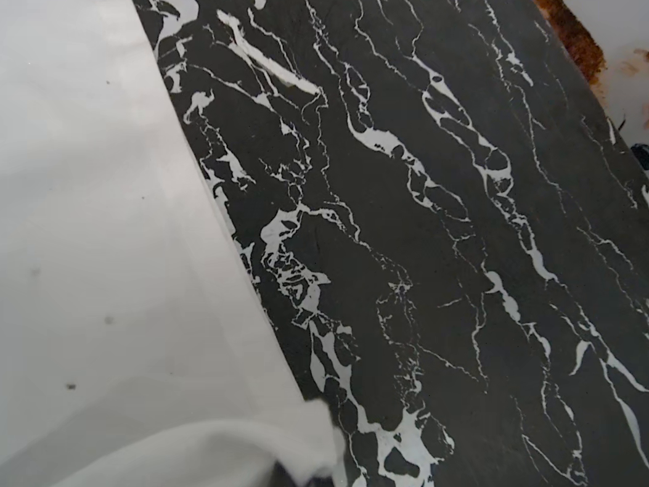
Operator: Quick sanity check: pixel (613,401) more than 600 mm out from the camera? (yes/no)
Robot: no
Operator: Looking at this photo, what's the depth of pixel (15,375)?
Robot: about 164 mm
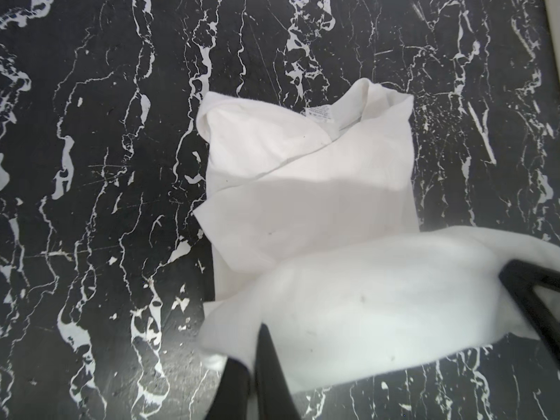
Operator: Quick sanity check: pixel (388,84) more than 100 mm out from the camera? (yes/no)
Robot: yes
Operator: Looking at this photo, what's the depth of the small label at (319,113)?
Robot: about 248 mm
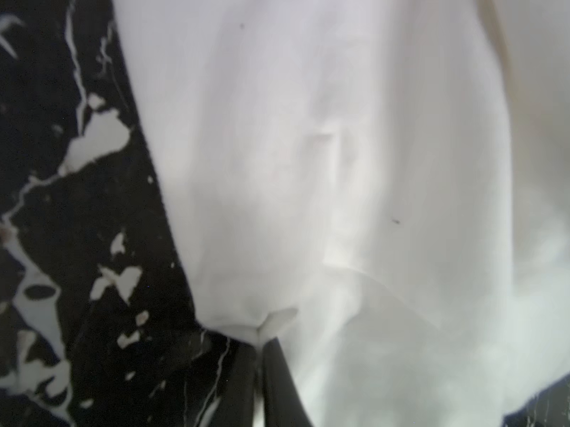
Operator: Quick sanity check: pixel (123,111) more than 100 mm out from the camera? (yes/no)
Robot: no
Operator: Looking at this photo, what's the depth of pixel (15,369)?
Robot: about 61 mm
